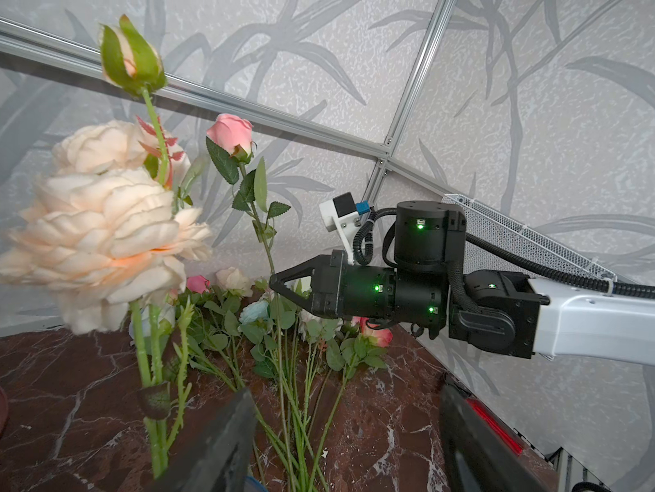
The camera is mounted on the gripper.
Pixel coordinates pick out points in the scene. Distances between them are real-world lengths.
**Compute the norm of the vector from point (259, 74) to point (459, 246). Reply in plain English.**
That's roughly 473mm.

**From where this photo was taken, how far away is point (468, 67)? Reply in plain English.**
It's 677mm away.

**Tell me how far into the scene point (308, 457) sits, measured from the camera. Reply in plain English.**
The camera is 426mm from point (308, 457).

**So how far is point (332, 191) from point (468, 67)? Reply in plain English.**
Somewhere around 461mm.

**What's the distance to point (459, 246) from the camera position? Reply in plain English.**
It's 264mm away.

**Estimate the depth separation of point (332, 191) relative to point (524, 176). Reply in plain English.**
197mm farther.

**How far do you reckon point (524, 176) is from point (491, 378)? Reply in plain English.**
Straight line: 483mm.

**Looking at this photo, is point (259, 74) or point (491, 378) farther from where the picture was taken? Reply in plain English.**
The more distant is point (491, 378).

